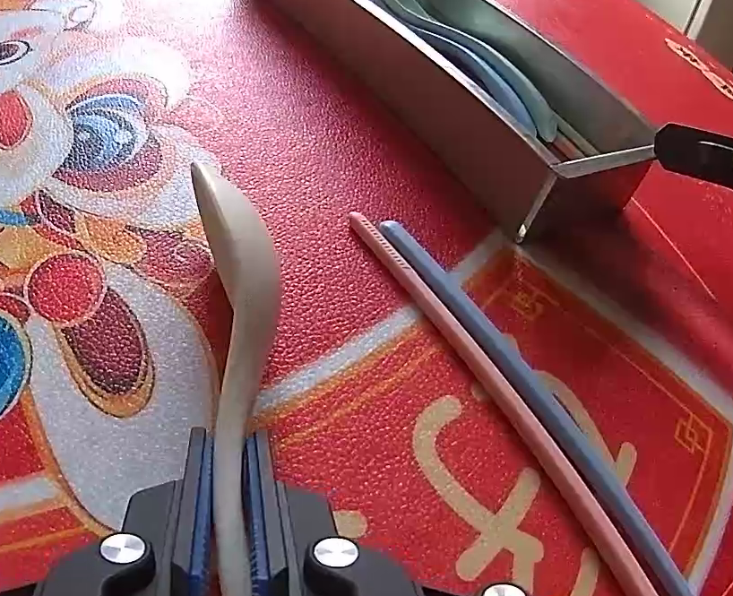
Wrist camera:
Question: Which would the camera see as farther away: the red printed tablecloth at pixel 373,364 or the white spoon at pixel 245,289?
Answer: The farther one is the red printed tablecloth.

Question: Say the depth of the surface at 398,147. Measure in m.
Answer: 0.223 m or so.

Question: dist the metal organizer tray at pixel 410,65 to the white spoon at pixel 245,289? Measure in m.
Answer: I get 0.135 m.

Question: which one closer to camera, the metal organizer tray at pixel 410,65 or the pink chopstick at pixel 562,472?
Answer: I'd say the pink chopstick.

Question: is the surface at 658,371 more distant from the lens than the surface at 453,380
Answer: Yep.

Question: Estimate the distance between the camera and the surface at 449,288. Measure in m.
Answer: Approximately 0.171 m.

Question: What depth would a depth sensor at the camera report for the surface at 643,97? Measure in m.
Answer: Around 0.346 m.

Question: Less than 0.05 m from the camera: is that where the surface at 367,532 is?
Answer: Nope.

